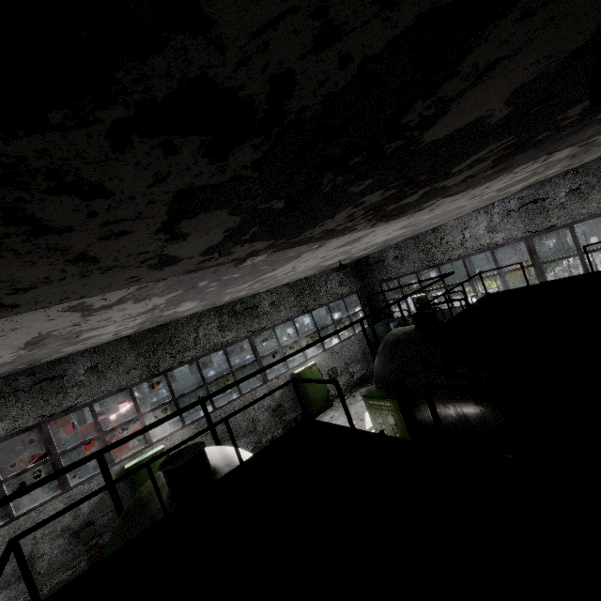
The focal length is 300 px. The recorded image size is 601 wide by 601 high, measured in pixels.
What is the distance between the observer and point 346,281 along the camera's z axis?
18.8 m

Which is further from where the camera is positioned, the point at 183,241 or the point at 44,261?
the point at 183,241

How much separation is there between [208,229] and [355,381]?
1628 centimetres

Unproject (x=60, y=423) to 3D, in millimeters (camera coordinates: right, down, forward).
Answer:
(-12987, 6684, 16266)

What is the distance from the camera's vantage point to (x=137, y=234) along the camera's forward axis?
234 centimetres

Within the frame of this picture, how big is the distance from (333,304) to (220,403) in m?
49.9

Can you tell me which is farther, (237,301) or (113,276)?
(237,301)

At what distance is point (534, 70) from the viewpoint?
206 centimetres

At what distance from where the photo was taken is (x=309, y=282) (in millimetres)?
17156

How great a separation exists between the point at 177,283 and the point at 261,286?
734cm

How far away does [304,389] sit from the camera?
15.1 meters

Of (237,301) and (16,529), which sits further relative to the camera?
(237,301)

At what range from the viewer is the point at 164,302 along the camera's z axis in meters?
6.61

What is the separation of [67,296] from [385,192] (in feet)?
13.1

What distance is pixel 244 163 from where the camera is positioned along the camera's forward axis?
1.87 meters

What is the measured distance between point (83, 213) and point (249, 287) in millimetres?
8867

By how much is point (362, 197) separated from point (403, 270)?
1452cm

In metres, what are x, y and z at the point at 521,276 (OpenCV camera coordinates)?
(19.41, -2.10, 26.38)

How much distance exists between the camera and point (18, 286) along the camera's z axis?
251 centimetres

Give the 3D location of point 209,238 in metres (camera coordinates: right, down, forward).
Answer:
(-0.94, -0.65, 3.12)

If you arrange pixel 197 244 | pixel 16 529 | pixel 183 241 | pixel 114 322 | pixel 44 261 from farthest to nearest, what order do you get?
1. pixel 16 529
2. pixel 114 322
3. pixel 197 244
4. pixel 183 241
5. pixel 44 261

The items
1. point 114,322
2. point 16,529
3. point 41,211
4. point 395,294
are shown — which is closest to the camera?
point 41,211

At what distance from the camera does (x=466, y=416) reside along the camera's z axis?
24.3 feet
